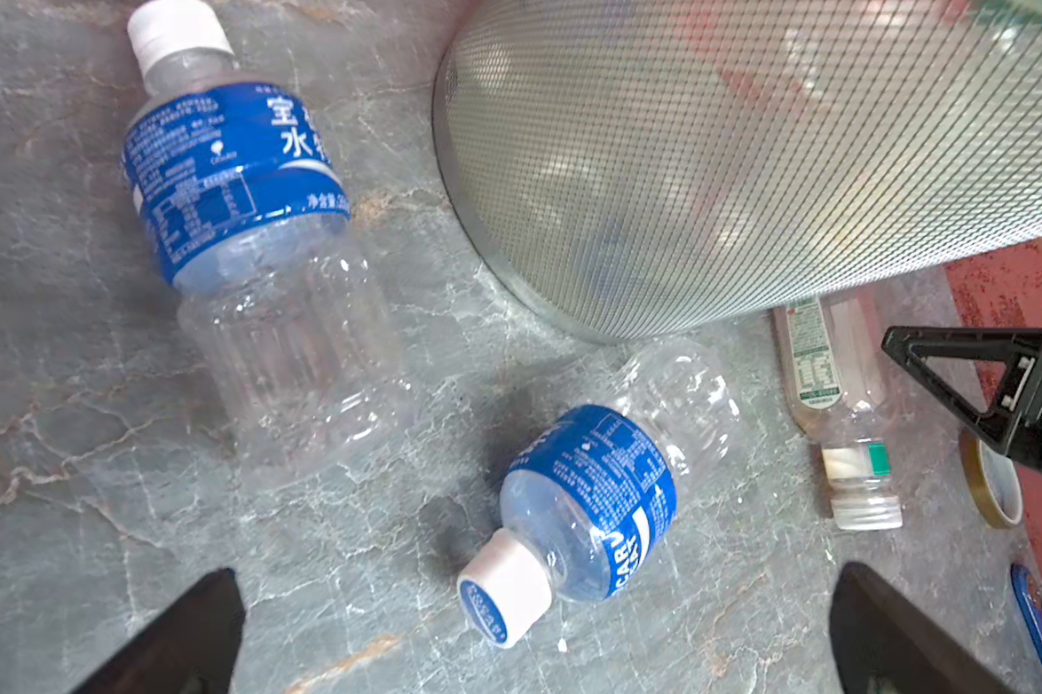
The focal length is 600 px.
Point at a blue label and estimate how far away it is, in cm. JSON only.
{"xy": [225, 161], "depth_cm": 18.7}
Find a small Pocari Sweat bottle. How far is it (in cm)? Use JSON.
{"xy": [598, 486], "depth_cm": 23.3}
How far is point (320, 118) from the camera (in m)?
0.281
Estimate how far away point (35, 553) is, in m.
0.178
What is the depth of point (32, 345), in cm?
19.3
